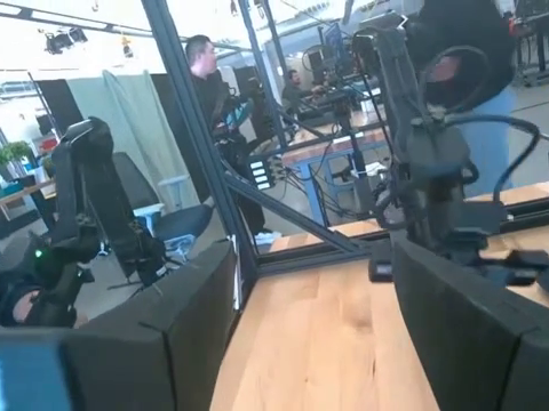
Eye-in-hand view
Query: Tell me the distance from the viewpoint to the surface at (x=285, y=386). Report lengths in cm. Reply in plain English.
Result: That's 49 cm.
Query: Tell me the distance from the viewpoint to the surface at (x=319, y=354). Report lengths in cm. Reply in plain English.
Result: That's 52 cm.
Query: Tell me the distance from the viewpoint to the surface at (x=121, y=145). Report lengths in cm. Reply in plain English.
Result: That's 339 cm.
Query: Tell me the distance from the viewpoint to the surface at (x=9, y=43). Report lengths in cm. Reply in plain English.
Result: That's 345 cm.
Query: Tell me the distance from the viewpoint to the surface at (x=169, y=164). Report lengths in cm. Reply in plain English.
Result: That's 354 cm.
Query: Tell me the distance from the viewpoint to the surface at (x=548, y=277). Report lengths in cm. Reply in plain English.
Result: That's 48 cm.
Query: Kindly provide the distance between the surface at (x=121, y=145) and the surface at (x=169, y=164). Report lengths in cm. Reply in plain English.
Result: Roughly 45 cm.
Query: Find the distance between the surface at (x=285, y=386) and the surface at (x=319, y=354). Report lengths in cm. Reply in plain English.
Result: It's about 7 cm.
